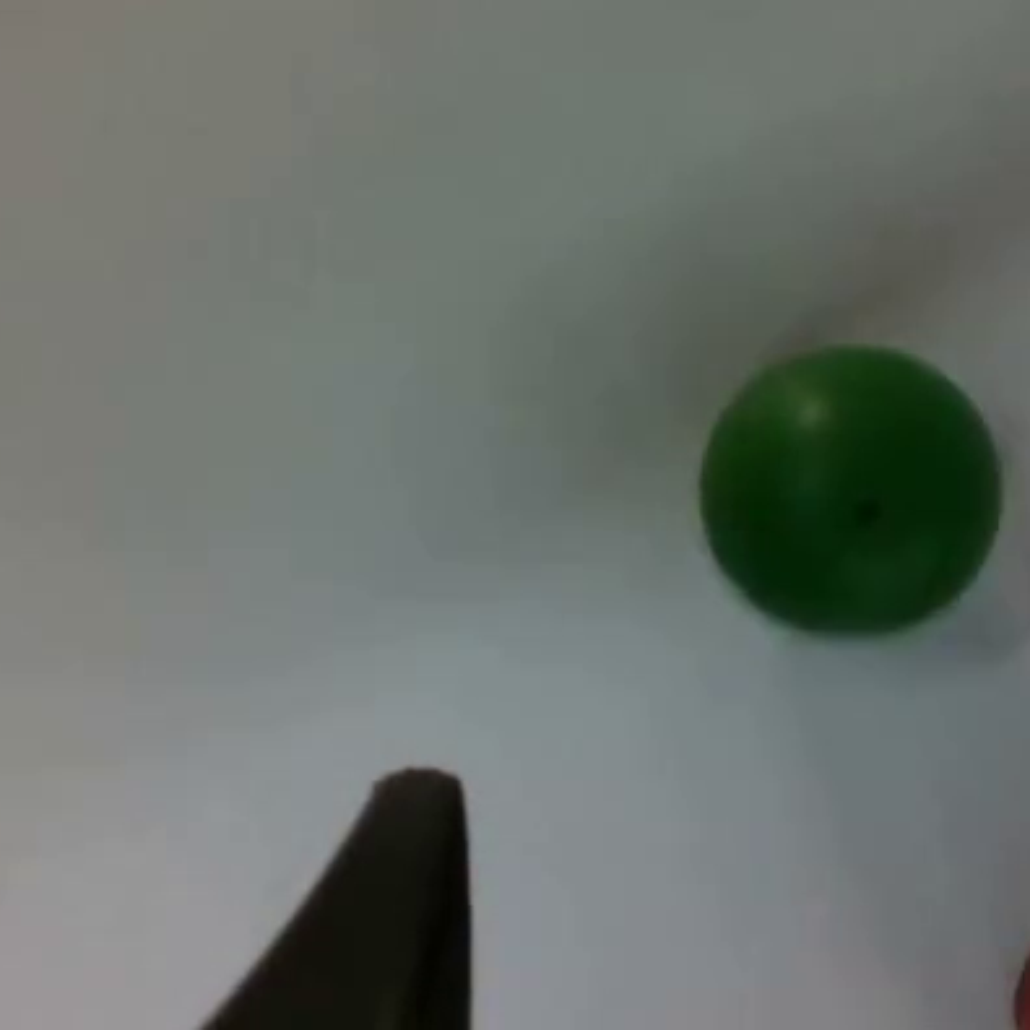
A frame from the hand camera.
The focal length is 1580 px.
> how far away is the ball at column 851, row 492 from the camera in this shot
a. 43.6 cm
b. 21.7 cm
b
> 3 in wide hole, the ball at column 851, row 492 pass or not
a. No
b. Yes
b
